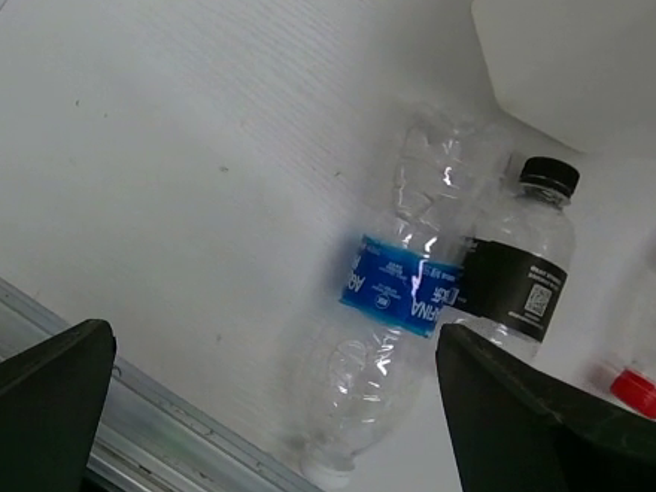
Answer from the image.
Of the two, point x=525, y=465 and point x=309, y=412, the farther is point x=309, y=412.
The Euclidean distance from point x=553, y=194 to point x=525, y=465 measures 279 millimetres.
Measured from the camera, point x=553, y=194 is 347 millimetres away.
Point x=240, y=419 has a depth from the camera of 373 millimetres.
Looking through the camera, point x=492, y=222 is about 342 millimetres away.
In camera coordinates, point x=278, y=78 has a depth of 352 millimetres.
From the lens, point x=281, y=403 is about 375 millimetres away.
